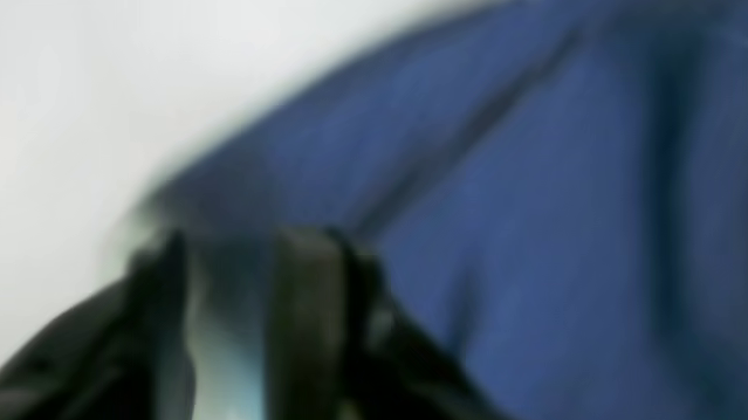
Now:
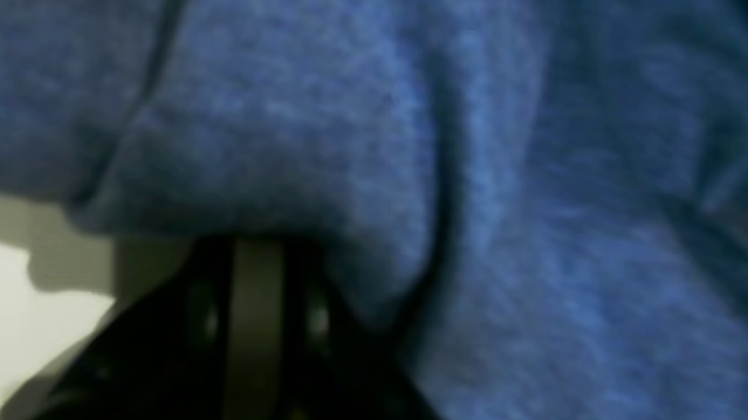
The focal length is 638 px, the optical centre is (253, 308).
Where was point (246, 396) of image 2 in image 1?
moved
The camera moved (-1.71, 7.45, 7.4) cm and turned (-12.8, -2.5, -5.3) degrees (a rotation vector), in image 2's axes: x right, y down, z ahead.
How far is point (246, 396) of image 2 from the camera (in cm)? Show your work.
Same point in image 1: it moved, so can't triangulate
Depth: about 9.6 cm
